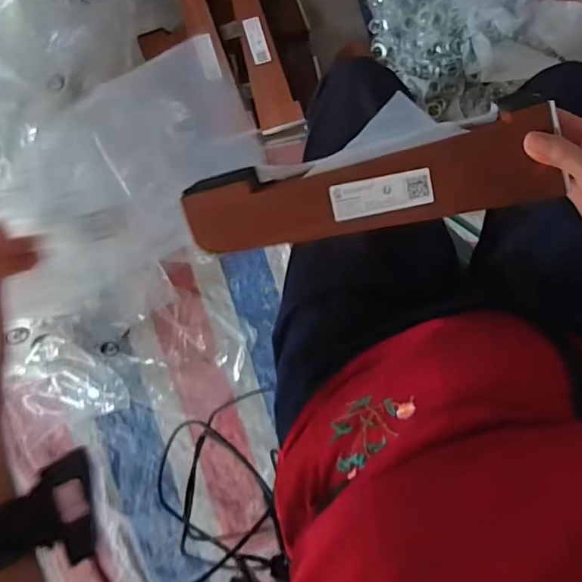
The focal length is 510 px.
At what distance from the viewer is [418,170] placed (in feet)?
1.261

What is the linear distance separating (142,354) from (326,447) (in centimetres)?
74.5

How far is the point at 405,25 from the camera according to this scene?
88.8cm

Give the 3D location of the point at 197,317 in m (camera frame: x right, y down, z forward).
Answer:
(-0.167, 0.037, 1.090)

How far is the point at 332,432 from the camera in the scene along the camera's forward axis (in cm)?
43.3

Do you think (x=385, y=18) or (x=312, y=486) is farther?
(x=385, y=18)

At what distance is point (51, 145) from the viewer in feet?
2.937

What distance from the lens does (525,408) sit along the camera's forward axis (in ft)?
1.170

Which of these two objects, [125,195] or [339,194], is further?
[125,195]

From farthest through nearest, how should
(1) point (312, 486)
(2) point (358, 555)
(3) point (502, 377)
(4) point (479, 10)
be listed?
1. (4) point (479, 10)
2. (1) point (312, 486)
3. (3) point (502, 377)
4. (2) point (358, 555)

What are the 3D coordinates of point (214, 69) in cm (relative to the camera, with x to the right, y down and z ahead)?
(-12.9, -38.4, 86.0)

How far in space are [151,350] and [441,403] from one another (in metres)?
0.817

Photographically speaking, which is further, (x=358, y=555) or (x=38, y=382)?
(x=38, y=382)

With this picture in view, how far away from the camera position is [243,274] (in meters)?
1.068

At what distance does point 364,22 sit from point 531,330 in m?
0.746

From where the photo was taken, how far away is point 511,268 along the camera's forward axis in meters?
0.510

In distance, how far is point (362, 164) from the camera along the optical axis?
395mm

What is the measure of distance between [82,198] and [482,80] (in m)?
0.750

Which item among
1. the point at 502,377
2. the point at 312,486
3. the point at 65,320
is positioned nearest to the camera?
the point at 502,377

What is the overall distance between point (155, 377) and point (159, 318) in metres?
0.120

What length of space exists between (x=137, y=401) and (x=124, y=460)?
11.4 cm

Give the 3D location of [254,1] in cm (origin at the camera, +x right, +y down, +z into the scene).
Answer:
(-6.5, -49.8, 82.5)

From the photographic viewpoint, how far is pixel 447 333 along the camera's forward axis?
16.63 inches
